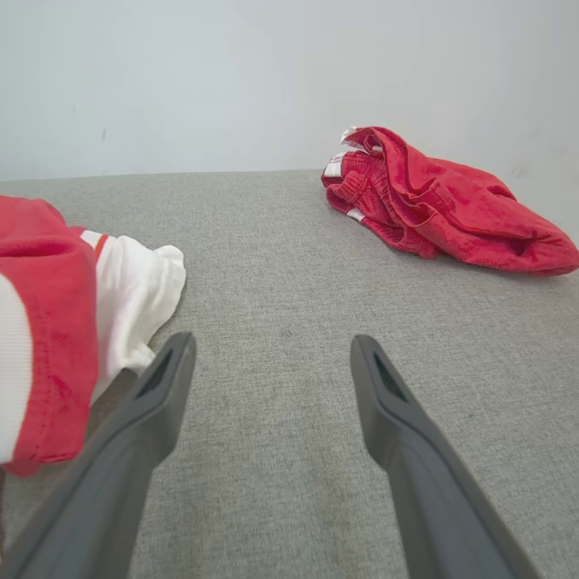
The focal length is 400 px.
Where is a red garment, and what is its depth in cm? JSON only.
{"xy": [434, 203], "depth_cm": 26.4}
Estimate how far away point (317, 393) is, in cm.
18.9
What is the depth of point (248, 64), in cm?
55.9
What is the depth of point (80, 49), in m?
0.516
